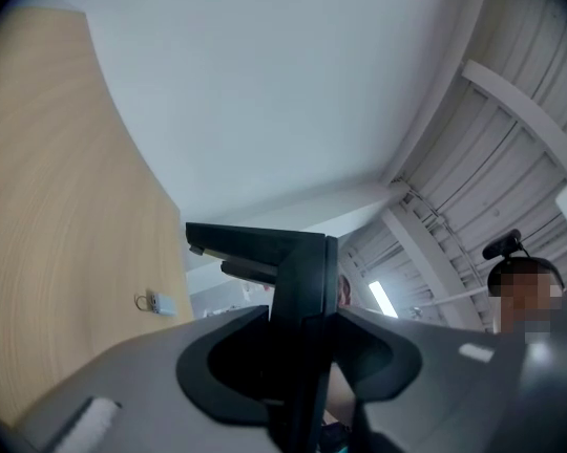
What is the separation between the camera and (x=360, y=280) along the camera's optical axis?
2.94m

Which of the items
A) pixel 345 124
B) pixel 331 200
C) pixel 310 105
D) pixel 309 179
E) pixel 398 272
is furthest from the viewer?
pixel 398 272

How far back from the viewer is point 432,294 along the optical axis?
1491 millimetres

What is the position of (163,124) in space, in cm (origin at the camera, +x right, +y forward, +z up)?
(-47.5, 48.4, 40.2)

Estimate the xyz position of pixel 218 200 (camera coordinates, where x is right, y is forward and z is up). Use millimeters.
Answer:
(-399, 944, 160)

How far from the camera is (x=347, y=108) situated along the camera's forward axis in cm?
72.3

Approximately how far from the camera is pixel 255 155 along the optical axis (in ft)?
2.62

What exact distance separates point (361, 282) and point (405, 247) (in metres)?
1.74

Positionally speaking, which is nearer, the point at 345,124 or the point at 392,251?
the point at 345,124

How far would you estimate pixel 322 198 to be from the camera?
4.350 feet

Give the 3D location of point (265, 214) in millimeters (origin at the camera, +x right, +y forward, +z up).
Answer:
(-141, 1209, 93)

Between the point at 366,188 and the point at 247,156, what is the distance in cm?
120.1

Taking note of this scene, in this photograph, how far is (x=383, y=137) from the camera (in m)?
1.00

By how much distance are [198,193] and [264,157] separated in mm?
413

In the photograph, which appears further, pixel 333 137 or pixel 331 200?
pixel 331 200

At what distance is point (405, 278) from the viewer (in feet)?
6.23

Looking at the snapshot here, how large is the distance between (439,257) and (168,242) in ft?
7.39

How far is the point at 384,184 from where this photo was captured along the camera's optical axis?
4.721 feet

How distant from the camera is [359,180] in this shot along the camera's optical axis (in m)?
1.39

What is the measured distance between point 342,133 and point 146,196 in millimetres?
1071

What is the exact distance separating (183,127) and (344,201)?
1.24 metres

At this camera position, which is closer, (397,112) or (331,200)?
(397,112)

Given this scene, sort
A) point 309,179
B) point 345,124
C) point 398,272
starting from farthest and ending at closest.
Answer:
1. point 398,272
2. point 309,179
3. point 345,124
